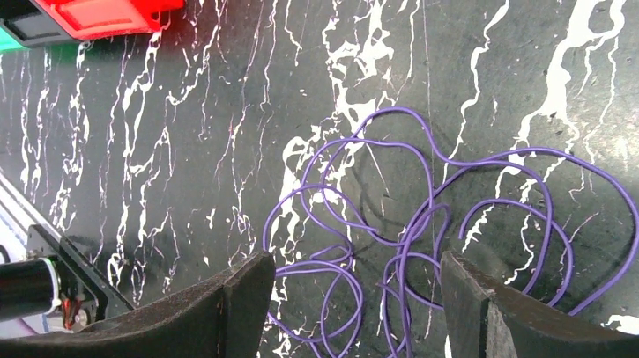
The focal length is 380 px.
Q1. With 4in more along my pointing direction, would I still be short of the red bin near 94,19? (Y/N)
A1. Y.

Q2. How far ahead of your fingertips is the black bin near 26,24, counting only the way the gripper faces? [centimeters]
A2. 29

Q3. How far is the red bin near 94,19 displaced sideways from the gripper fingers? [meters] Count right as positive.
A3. -0.21

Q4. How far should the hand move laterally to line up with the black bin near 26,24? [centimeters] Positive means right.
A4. -32

